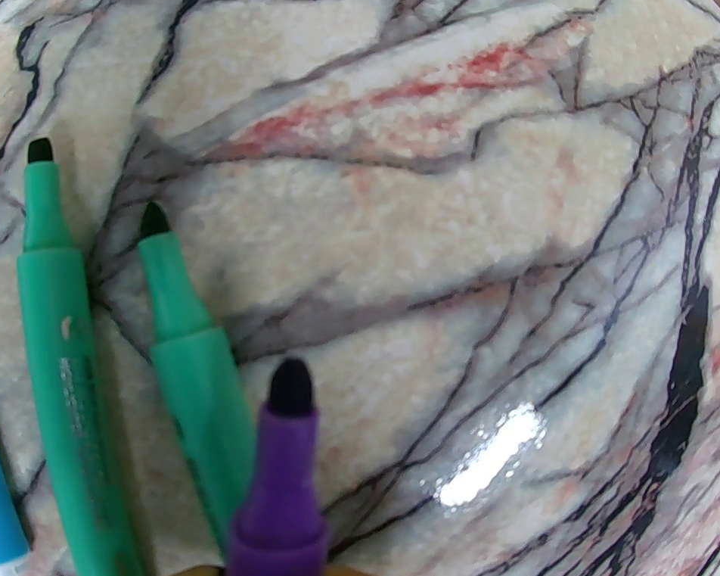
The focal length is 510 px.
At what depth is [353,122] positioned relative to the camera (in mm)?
101

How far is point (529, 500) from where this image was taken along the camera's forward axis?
10.3cm

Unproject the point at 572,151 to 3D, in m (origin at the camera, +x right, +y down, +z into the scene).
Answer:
(0.050, -0.031, 0.105)

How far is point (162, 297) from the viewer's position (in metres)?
0.09

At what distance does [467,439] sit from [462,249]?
3.9 centimetres

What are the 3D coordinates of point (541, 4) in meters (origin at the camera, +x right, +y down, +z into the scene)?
(0.049, -0.070, 0.105)

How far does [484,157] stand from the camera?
4.06 inches

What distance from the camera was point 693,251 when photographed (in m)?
0.11

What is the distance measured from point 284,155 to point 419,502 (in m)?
0.08

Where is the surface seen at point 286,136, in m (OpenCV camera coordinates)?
(-0.014, -0.031, 0.100)

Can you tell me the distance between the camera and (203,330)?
89mm

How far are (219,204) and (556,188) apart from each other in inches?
2.85

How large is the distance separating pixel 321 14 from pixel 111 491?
112mm

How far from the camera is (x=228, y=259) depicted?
0.10 metres

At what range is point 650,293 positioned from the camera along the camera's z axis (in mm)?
105

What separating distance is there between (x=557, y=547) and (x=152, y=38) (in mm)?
152

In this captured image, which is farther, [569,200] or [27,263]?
[569,200]

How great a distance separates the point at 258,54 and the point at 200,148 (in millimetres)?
25

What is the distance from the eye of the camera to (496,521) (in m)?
0.10
